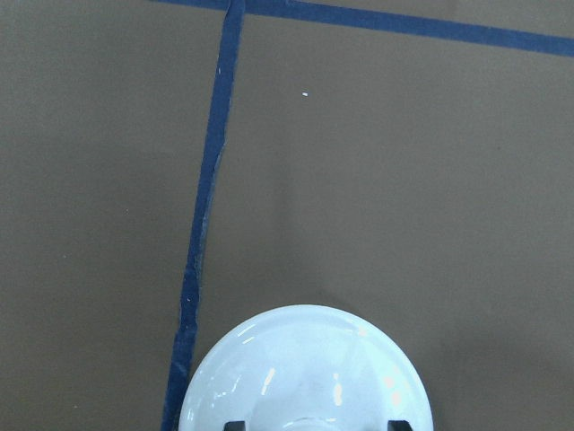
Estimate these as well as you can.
(1) Tell me how far into the scene the spot at pixel (573, 371) sits, measured from the camera.
(A) 7.6 inches (B) 1.7 inches (C) 4.6 inches (D) 2.8 inches
Solution: A
(2) What's the distance from my viewpoint to the spot at pixel (437, 284)?
(A) 7.8 inches (B) 26.3 inches (C) 4.2 inches (D) 14.3 inches
Solution: A
(3) What's the length of the vector from the spot at pixel (573, 371) to the spot at pixel (417, 169)?
(A) 4.7 inches (B) 7.8 inches
Solution: A
(4) the camera and the spot at pixel (417, 169) more than 3 inches apart?
(A) Yes (B) No
Solution: A
(5) Give me the direct distance from the spot at pixel (390, 84) to the spot at pixel (41, 31).
(A) 13.0 inches (B) 45.3 inches (C) 24.2 inches (D) 6.9 inches
Solution: D
(6) Work out how far the spot at pixel (41, 31) is from the camera's viewpoint.
(A) 12.0 inches (B) 8.2 inches
Solution: B
(7) Depth to the spot at pixel (390, 84), please.
(A) 15.8 inches (B) 4.2 inches (C) 8.1 inches
Solution: C
(8) What's the distance to the spot at pixel (395, 371) from the camera position?
(A) 7.2 inches (B) 4.0 inches (C) 13.2 inches (D) 2.2 inches
Solution: A
